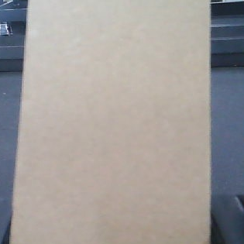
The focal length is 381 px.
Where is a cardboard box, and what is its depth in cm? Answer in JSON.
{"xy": [114, 99], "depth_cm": 9.1}
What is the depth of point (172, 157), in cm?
8.9
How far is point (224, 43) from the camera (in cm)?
104.6
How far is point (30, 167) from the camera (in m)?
0.091
